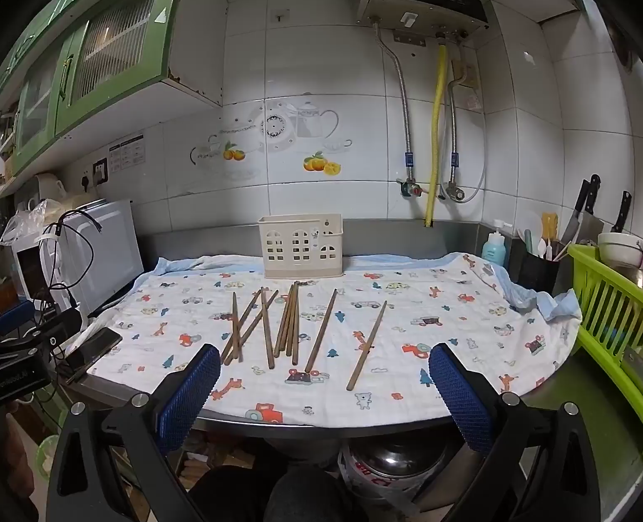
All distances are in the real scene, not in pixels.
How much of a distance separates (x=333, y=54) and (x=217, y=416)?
84.1 centimetres

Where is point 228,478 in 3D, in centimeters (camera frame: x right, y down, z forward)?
(-15.6, 35.7, 28.7)

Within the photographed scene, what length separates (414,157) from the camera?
2.126 feet

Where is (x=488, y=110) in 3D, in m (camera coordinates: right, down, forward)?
(0.501, -0.464, 0.550)

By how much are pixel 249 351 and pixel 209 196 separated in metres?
0.505

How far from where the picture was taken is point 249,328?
423 mm

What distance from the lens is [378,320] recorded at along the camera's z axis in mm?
437

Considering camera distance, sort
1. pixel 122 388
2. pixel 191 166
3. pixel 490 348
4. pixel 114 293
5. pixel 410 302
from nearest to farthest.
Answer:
1. pixel 122 388
2. pixel 490 348
3. pixel 410 302
4. pixel 114 293
5. pixel 191 166

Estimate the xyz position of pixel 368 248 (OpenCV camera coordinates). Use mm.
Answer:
(135, -35, 722)

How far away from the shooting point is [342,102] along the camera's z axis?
600 mm

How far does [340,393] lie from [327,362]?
0.062 meters

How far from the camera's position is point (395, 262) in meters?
0.693

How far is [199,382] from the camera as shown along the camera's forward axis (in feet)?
0.274

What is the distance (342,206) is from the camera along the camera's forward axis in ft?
2.303

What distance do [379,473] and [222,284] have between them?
24.67 inches

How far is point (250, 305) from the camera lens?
1.613ft

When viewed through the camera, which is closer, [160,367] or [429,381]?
[429,381]

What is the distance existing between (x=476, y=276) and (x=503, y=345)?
28.3 centimetres

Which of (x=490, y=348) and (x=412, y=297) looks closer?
(x=490, y=348)

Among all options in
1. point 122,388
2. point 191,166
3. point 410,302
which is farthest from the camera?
point 191,166

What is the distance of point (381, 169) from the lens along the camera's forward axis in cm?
66.6

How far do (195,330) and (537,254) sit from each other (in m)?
0.775
